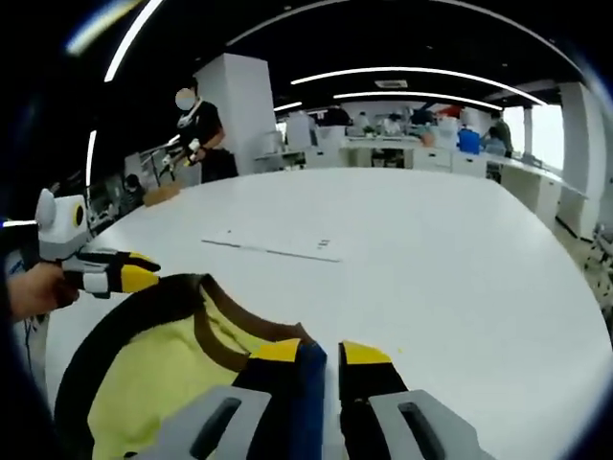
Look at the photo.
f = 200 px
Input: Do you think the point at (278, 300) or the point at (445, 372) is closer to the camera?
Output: The point at (445, 372).
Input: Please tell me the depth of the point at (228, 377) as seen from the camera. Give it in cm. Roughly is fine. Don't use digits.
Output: Thirteen centimetres.
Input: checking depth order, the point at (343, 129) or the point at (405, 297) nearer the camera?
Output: The point at (405, 297).
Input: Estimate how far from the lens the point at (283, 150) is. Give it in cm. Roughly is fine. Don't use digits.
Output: Two hundred thirty-four centimetres.
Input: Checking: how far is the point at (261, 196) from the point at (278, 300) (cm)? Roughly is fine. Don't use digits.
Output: Forty-two centimetres.
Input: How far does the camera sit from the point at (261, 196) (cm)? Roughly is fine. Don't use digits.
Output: Fifty-six centimetres.
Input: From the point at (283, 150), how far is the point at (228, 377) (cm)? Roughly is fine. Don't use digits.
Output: Two hundred fifty-eight centimetres.
